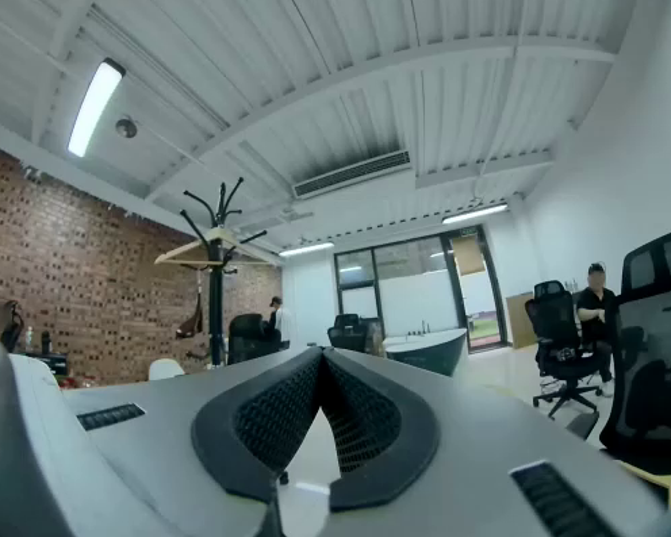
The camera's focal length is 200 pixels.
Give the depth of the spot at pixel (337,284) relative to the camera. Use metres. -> 7.09
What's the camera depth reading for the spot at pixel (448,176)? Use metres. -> 3.63
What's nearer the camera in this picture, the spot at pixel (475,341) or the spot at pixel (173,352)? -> spot at pixel (173,352)
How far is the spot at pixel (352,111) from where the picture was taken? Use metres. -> 2.26
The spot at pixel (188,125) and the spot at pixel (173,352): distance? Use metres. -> 4.00
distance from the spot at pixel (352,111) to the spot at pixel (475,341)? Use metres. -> 6.54
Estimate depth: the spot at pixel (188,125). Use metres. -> 1.98
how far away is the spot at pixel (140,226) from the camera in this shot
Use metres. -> 2.83
